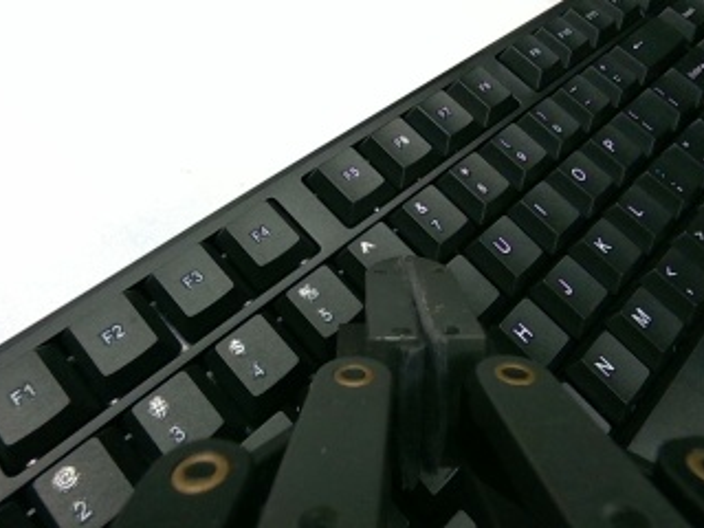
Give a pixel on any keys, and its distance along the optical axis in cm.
(603, 243), 12.7 cm

